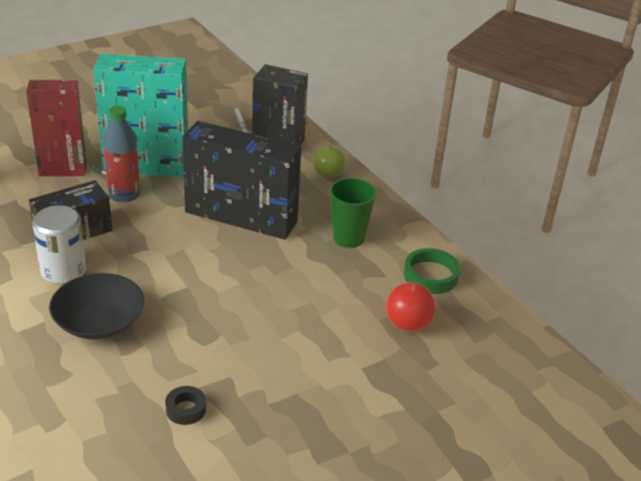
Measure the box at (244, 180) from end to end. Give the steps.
Actual size: about 20.6 cm
Endpoints: (184, 165), (298, 194)
Apparent size = sqrt((298 - 184)^2 + (194 - 165)^2) = 118 px
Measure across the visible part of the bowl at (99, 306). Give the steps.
Actual size: about 14.2 cm
Endpoints: (49, 306), (143, 306)
Apparent size = 143 - 49 = 94 px
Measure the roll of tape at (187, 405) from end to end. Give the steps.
Actual size: about 5.6 cm
Endpoints: (165, 405), (205, 405)
Apparent size = 205 - 165 = 40 px
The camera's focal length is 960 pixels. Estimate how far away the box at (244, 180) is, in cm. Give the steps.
Distance = focal length * actual size / apparent size = 960 * 20.6 / 118 = 167.6 cm
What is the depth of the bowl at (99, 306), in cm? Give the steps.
Distance = focal length * actual size / apparent size = 960 * 14.2 / 94 = 145.0 cm
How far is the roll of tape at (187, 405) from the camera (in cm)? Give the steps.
Distance = focal length * actual size / apparent size = 960 * 5.6 / 40 = 134.4 cm
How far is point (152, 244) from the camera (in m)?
1.666
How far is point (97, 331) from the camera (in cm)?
148.4
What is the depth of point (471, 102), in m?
3.489
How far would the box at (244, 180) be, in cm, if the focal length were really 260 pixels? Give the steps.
Distance = focal length * actual size / apparent size = 260 * 20.6 / 118 = 45.4 cm
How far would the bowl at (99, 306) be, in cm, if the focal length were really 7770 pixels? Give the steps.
Distance = focal length * actual size / apparent size = 7770 * 14.2 / 94 = 1173.8 cm
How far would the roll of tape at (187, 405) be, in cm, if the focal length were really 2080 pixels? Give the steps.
Distance = focal length * actual size / apparent size = 2080 * 5.6 / 40 = 291.2 cm
